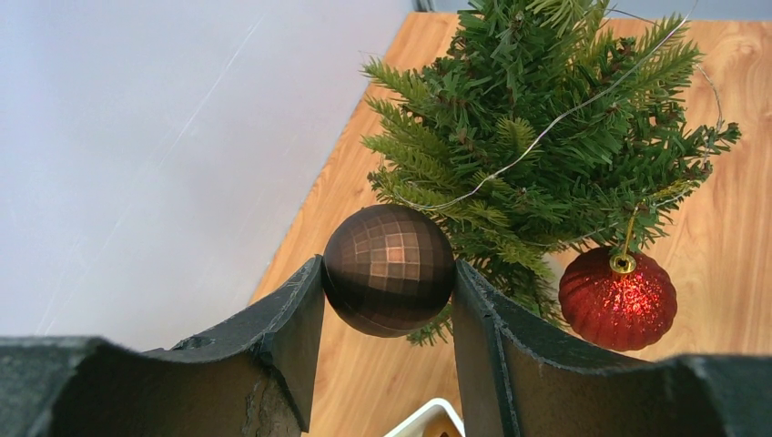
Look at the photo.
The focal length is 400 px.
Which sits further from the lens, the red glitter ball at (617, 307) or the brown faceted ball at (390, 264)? The red glitter ball
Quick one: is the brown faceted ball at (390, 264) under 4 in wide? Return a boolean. True
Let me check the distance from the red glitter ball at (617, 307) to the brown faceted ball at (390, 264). Approx. 13.7 cm
